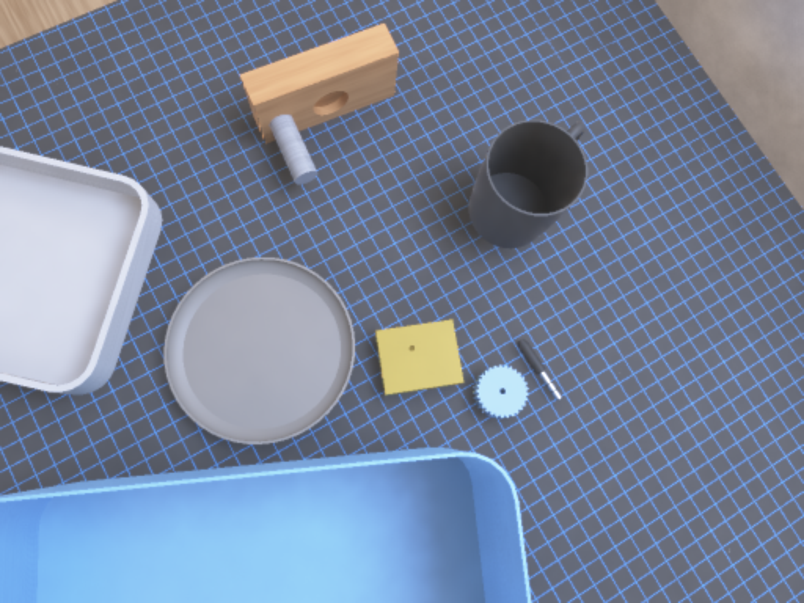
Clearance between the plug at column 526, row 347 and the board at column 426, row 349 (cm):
5.8
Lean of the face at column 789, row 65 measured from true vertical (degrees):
0
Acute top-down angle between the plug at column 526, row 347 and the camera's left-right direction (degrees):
58
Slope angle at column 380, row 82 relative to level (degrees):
90
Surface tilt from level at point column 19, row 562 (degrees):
90
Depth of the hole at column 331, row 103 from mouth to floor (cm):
1.0
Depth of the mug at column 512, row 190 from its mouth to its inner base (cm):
9.6
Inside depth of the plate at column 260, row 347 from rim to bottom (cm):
1.2
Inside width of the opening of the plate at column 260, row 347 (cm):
16.3
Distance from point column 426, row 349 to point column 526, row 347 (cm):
9.4
